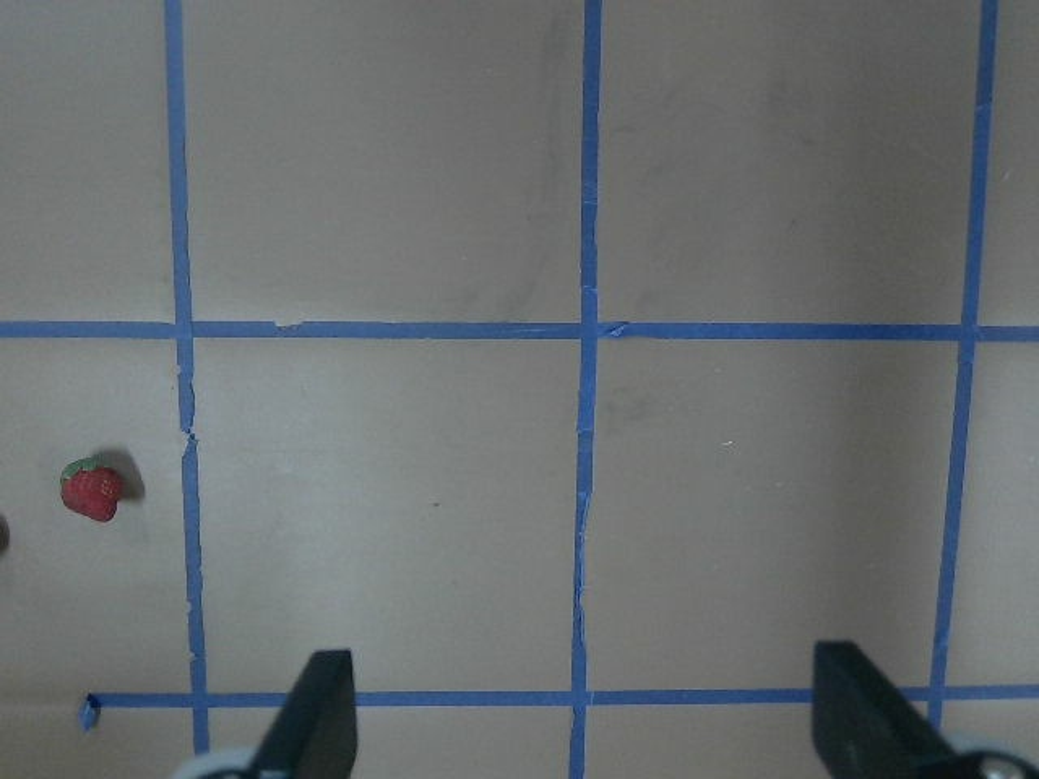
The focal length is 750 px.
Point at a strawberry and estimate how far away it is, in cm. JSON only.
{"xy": [91, 487], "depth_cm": 43.2}
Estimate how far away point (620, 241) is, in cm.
45.1
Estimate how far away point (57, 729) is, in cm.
47.9
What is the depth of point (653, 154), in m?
0.445
